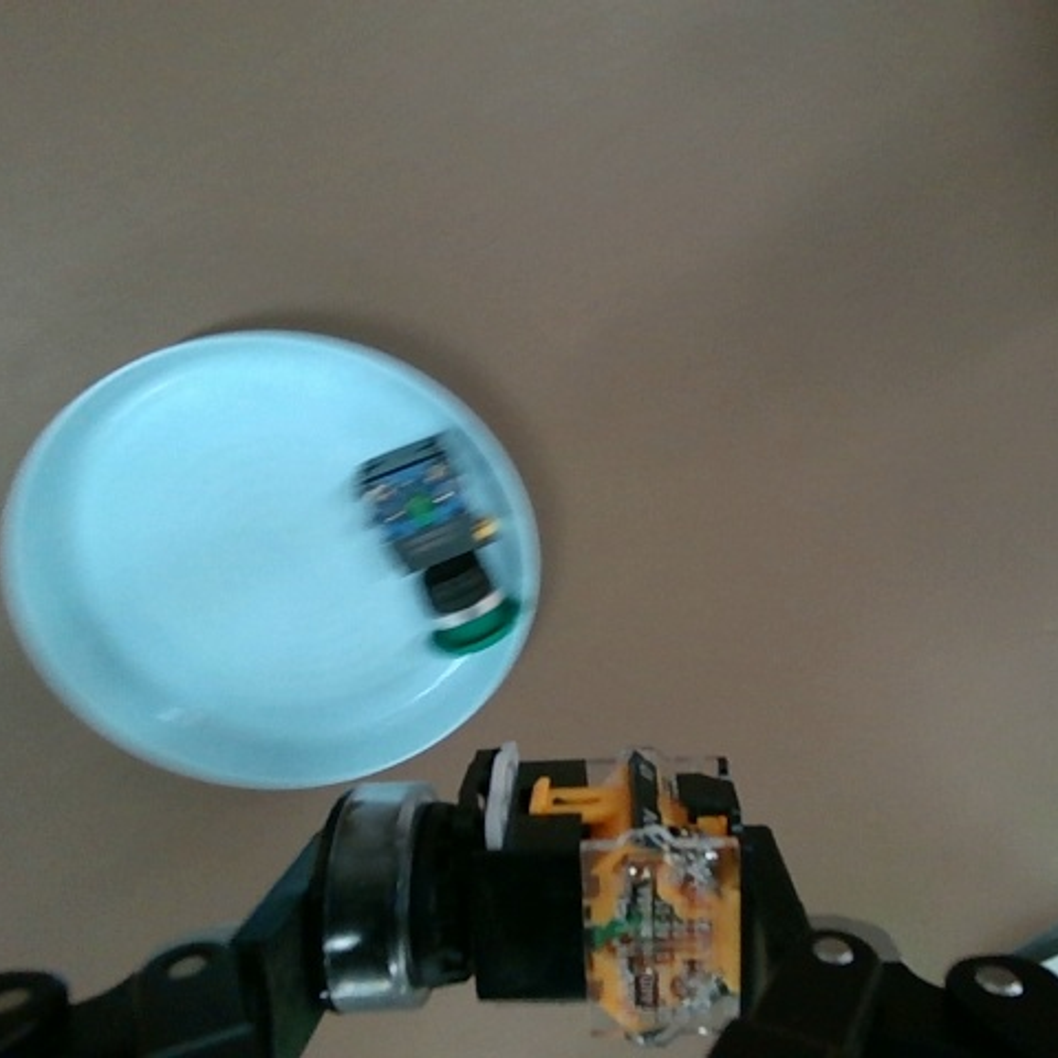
Point to a plate.
column 153, row 574
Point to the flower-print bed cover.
This image doesn't seem to have a flower-print bed cover in it.
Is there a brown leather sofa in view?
no
